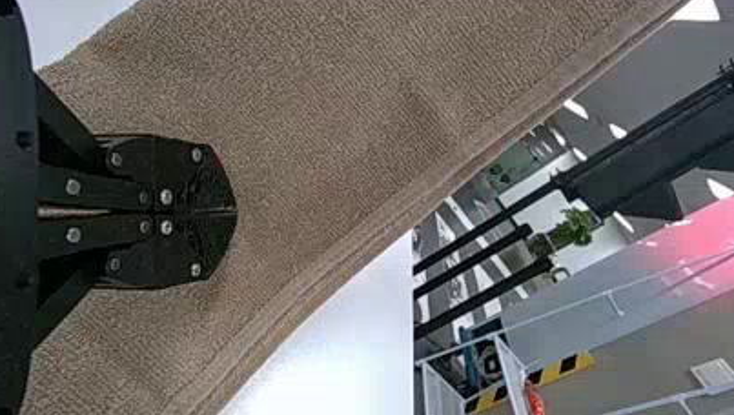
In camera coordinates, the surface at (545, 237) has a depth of 9.21 metres.
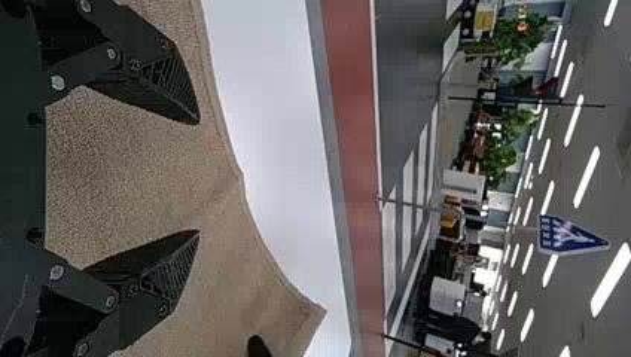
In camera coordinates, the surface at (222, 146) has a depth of 0.33 metres.
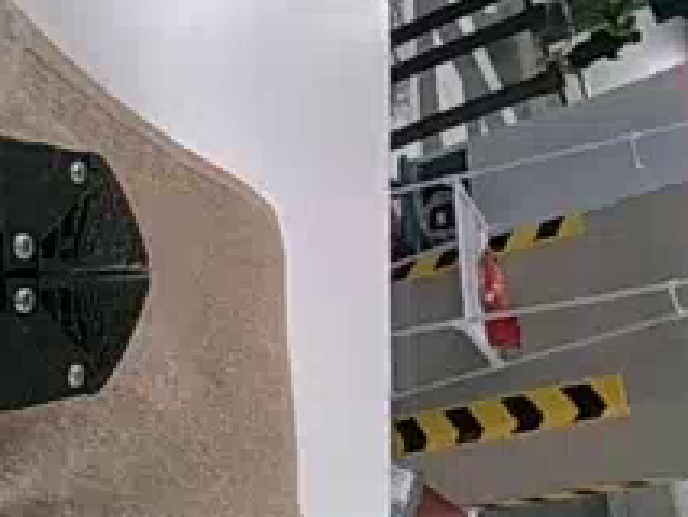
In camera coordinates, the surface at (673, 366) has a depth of 1.94 metres.
